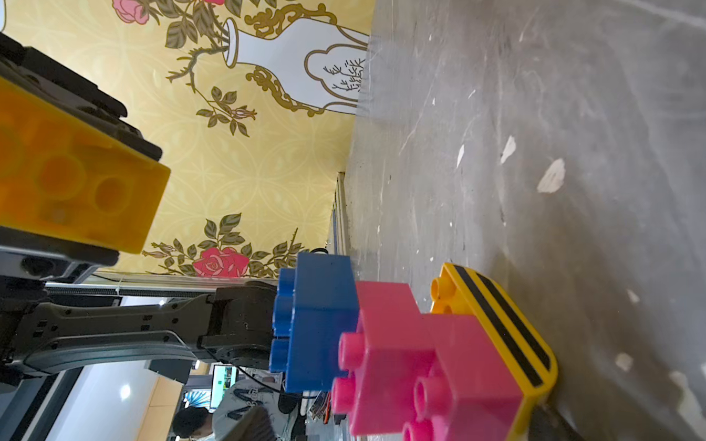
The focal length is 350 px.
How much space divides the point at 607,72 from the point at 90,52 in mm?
671

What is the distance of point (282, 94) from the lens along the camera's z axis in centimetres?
59.5

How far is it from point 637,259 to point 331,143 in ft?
1.98

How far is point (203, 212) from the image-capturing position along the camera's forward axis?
0.72 m

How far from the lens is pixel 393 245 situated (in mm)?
244

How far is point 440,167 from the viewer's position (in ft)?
0.55

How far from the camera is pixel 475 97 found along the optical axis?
0.14m

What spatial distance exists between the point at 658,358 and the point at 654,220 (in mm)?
23

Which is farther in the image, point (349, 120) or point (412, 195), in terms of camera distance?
point (349, 120)

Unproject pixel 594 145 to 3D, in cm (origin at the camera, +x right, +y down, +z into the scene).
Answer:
(5.6, -1.6, 7.6)

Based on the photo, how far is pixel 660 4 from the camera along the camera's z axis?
6.4 cm

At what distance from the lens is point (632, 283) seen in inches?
2.45

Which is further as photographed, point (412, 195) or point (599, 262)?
point (412, 195)

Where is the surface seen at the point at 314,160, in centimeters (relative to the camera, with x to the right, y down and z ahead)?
(-6.5, -10.1, 66.2)

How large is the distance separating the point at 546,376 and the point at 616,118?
0.184 ft

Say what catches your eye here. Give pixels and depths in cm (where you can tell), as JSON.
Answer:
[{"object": "blue brick", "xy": [316, 327]}, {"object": "pink brick", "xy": [425, 382], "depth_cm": 7.7}, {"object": "yellow striped brick", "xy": [507, 338], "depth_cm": 8.6}]

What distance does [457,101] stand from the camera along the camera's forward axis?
0.15 m

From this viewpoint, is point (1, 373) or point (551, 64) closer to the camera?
point (551, 64)
